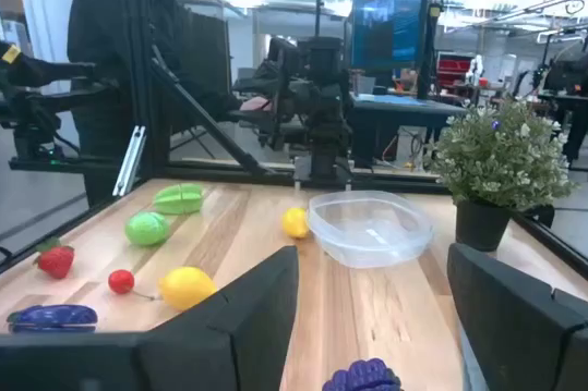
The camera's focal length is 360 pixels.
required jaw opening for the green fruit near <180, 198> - 0.047 m
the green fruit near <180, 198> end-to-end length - 0.071 m
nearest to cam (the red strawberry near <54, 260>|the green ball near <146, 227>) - the red strawberry
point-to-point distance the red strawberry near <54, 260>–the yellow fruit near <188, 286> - 0.176 m
